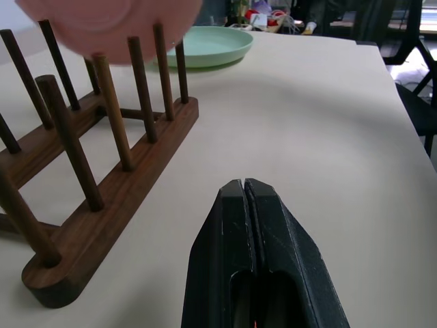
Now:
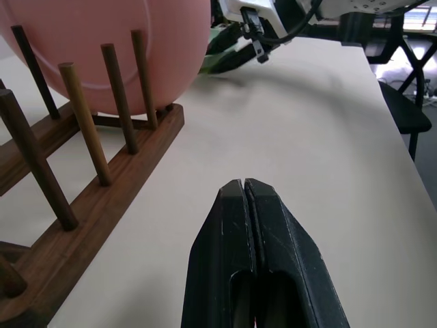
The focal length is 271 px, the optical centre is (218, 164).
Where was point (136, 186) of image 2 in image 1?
[156, 174]
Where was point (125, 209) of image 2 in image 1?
[146, 195]
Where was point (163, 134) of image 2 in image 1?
[181, 126]
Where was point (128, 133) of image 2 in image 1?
[149, 123]
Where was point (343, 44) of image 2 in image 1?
[357, 43]
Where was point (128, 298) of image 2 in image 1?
[150, 274]
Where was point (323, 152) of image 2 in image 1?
[337, 146]
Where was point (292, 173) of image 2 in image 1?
[306, 165]
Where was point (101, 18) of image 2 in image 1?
[126, 13]
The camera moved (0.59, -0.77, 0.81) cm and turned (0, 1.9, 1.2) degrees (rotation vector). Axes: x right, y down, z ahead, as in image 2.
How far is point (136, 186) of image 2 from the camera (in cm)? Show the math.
In image 1: (156, 174)
Lens distortion: small
Corrected for the turn = (156, 174) rotated by (0, -1.9, -1.2) degrees = (147, 175)
Disparity in x = 147 − 136 = 11 px
Pixels from centre = 147 − 218 = -71 px
Depth = (focal length × move right − pixels from centre × move ahead) ÷ disparity = (271 × 0.59 − (-71) × 0.81) ÷ 11 = (159.89 − (-57.51)) ÷ 11 = 217.4 ÷ 11 = 19.8 cm
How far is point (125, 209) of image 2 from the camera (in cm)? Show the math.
In image 1: (146, 195)
Lens distortion: small
Corrected for the turn = (146, 195) rotated by (0, -1.9, -1.2) degrees = (137, 197)
Disparity in x = 137 − 125 = 12 px
Pixels from centre = 137 − 218 = -81 px
Depth = (focal length × move right − pixels from centre × move ahead) ÷ disparity = (271 × 0.59 − (-81) × 0.81) ÷ 12 = (159.89 − (-65.61)) ÷ 12 = 225.5 ÷ 12 = 18.8 cm
